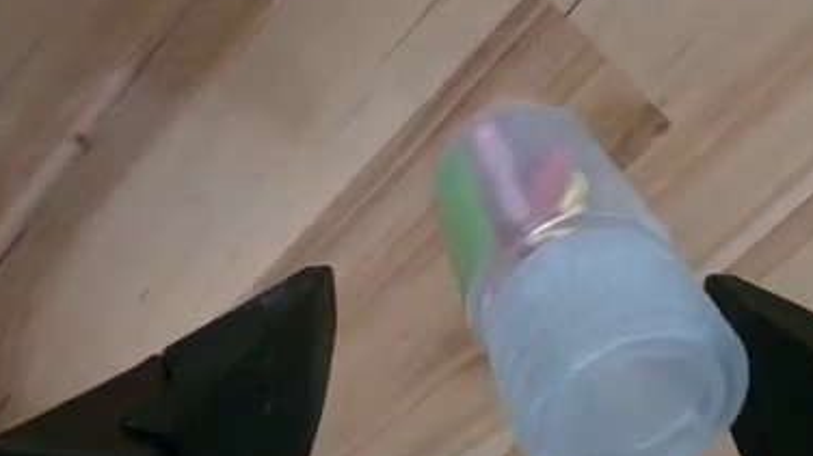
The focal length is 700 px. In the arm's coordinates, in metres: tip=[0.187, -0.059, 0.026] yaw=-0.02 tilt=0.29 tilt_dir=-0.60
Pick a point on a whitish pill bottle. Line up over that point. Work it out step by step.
Whitish pill bottle: pixel (602, 312)
Where the gripper would land: (530, 309)
Offset right in the image ≈ 0.000 m
Offset up in the image ≈ 0.018 m
Image right, in the arm's axes = (cos(yaw), sin(yaw)) = (cos(-0.02), sin(-0.02)) = (1.000, -0.020)
Image up, in the arm's axes = (-sin(yaw), cos(yaw)) = (0.020, 1.000)
Move = offset right * image right + offset up * image up = 0.000 * (1.000, -0.020) + 0.018 * (0.020, 1.000) = (0.000, 0.018) m
Target = tip + move = (0.187, -0.059) + (0.000, 0.018) = (0.187, -0.041) m
Distance to move = sqrt(0.000^2 + 0.018^2) = 0.018 m
Already lined up (within 0.02 m)? 0.018 < 0.02, so yes
